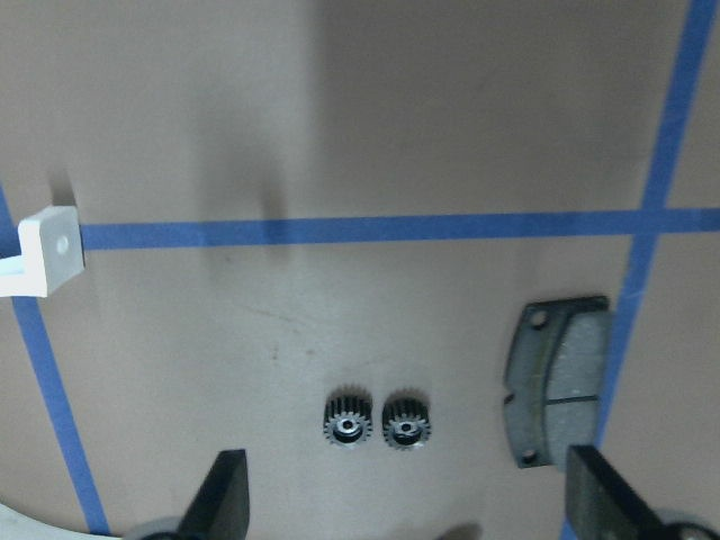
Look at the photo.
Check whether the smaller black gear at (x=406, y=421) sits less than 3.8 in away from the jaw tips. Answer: Yes
